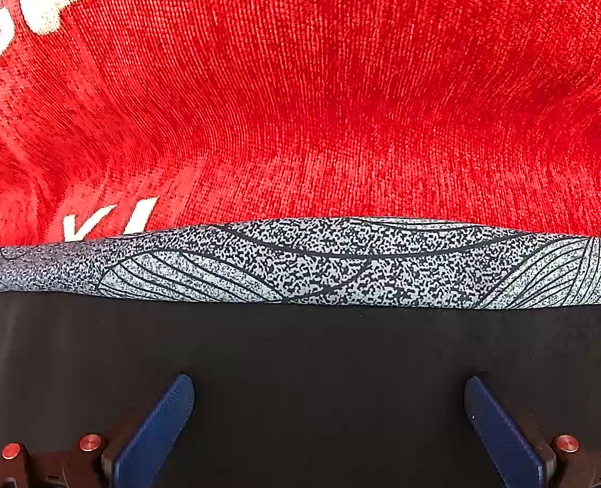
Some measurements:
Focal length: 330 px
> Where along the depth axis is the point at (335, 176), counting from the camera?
approx. 177 mm
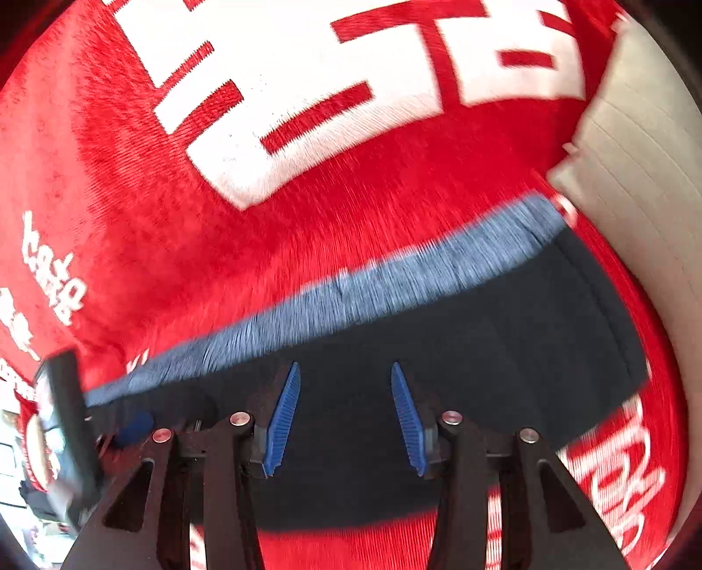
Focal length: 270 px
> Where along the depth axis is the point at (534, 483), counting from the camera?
approx. 44 mm
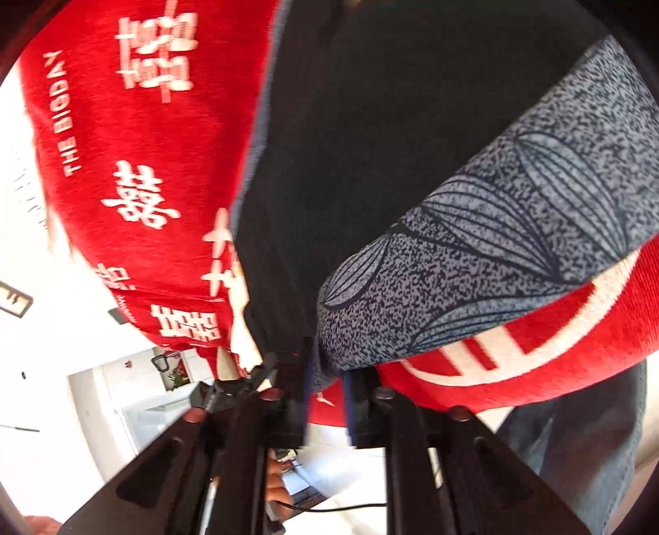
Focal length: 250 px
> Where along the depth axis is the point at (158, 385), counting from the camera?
approx. 2366 mm
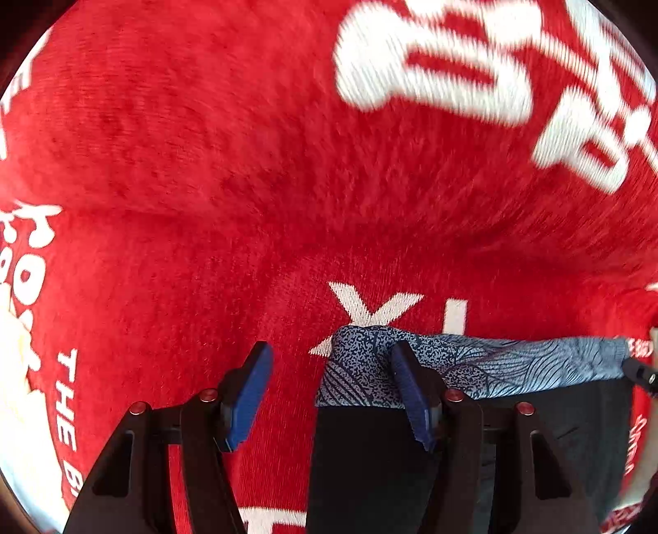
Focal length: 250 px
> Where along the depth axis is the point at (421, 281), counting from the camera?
approx. 151 mm
